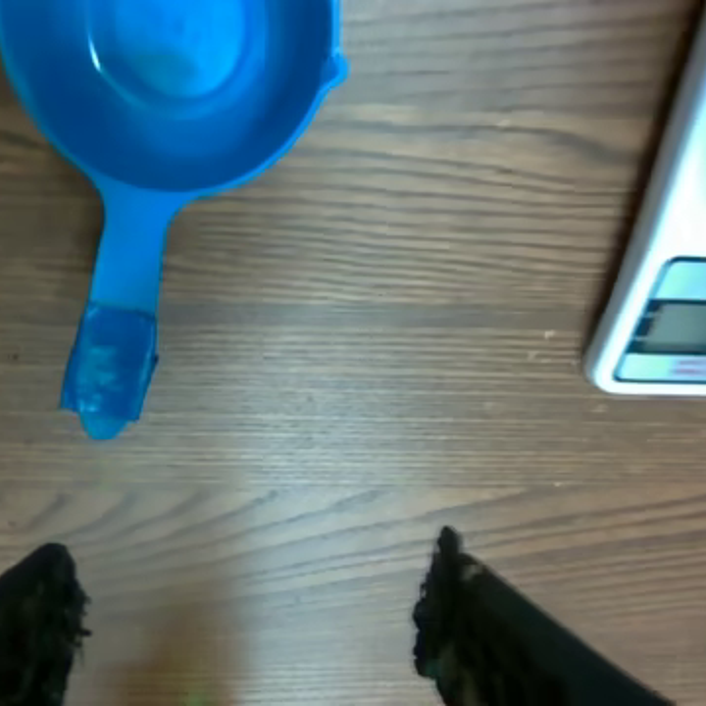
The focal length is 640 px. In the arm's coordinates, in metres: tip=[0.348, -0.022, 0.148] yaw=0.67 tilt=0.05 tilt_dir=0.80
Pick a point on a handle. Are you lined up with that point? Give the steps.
Handle: pixel (132, 259)
Where the gripper would land: (241, 260)
Gap right in the image ≈ -0.032 m
Gap up in the image ≈ 0.015 m
Image right, in the arm's axes = (cos(yaw), sin(yaw)) = (cos(0.67), sin(0.67)) = (0.784, 0.621)
Image up, in the arm's axes = (-sin(yaw), cos(yaw)) = (-0.621, 0.784)
Move = gap right × image right + gap up × image up = -0.032 × (0.784, 0.621) + 0.015 × (-0.621, 0.784) = (-0.034, -0.008) m
New position = tip + move = (0.348, -0.022) + (-0.034, -0.008) = (0.314, -0.030) m
Distance to move = √((-0.034)² + (-0.008)²) = 0.035 m
Lined up (within 0.02 m)? 0.035 ≥ 0.02, so no
